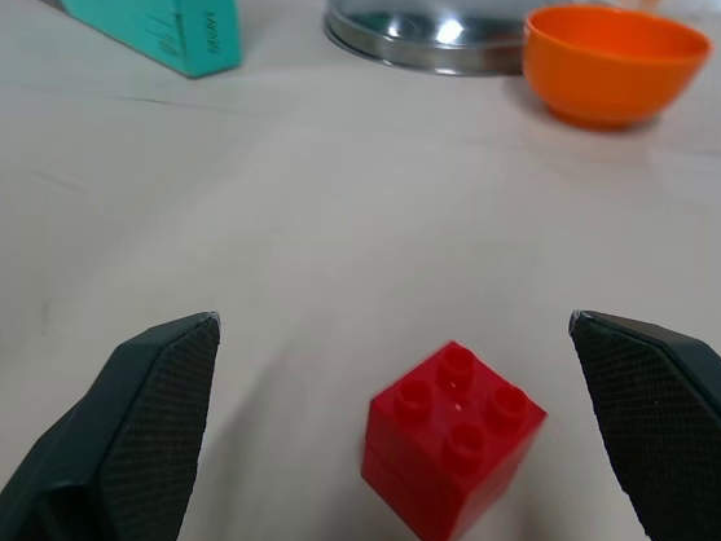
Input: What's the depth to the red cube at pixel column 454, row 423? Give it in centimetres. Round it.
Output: 11 centimetres
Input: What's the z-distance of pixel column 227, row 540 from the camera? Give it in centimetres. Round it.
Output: 12 centimetres
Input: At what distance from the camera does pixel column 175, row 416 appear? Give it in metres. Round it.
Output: 0.08 metres
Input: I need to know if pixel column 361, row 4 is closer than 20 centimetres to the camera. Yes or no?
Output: no
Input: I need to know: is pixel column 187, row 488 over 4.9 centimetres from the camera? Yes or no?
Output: yes
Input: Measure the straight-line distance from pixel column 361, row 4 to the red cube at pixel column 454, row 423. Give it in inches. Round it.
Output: 14 inches
